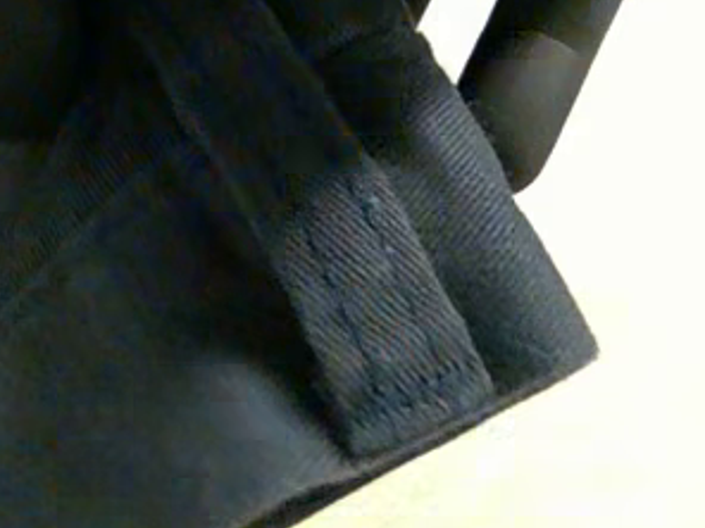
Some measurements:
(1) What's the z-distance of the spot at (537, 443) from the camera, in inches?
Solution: about 21.9 in
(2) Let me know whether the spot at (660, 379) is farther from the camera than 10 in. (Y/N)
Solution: Y
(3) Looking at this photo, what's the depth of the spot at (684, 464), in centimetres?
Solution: about 56.5 cm
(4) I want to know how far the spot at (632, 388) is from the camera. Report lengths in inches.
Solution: about 22.5 in
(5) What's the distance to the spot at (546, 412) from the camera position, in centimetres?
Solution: about 56.2 cm
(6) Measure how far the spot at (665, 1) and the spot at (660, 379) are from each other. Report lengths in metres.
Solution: about 0.249 m
